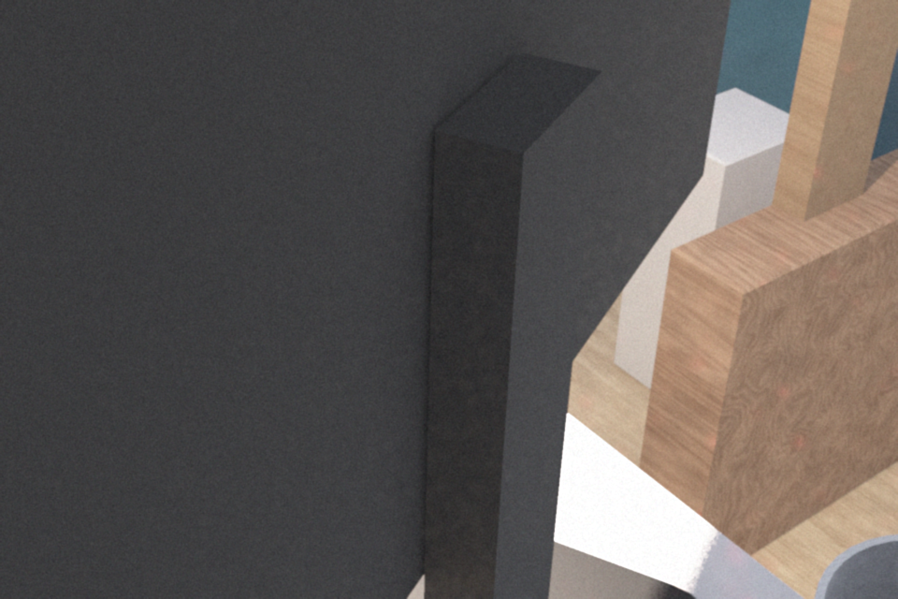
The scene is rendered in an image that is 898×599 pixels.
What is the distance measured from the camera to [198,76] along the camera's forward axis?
0.789ft

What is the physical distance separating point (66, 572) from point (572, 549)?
1.224 ft

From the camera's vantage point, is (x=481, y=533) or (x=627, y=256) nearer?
(x=481, y=533)

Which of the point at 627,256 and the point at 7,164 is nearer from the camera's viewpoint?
the point at 7,164

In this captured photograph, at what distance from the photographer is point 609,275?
1.806 ft

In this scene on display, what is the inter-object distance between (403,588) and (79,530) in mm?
192

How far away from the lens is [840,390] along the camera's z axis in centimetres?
183.6

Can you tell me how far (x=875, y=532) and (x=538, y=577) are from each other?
1.62 meters

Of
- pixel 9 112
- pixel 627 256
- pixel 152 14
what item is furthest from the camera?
pixel 627 256

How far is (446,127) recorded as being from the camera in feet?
1.12

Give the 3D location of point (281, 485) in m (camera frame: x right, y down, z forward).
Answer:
(-0.041, 0.045, 0.320)

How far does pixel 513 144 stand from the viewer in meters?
0.34

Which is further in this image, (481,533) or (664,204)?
(664,204)

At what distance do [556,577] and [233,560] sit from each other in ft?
0.96

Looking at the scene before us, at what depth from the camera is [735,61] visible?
2.23m

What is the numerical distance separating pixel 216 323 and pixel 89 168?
5.9 centimetres

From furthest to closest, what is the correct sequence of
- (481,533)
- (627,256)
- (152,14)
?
1. (627,256)
2. (481,533)
3. (152,14)

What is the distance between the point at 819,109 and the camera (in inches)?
62.92

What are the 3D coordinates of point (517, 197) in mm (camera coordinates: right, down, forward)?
(18, -26, 340)

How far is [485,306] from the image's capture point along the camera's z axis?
36.3cm

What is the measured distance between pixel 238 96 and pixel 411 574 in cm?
21.6

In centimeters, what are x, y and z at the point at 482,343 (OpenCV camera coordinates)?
(0.9, 1.2, 37.1)

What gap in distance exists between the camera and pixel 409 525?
1.352 feet
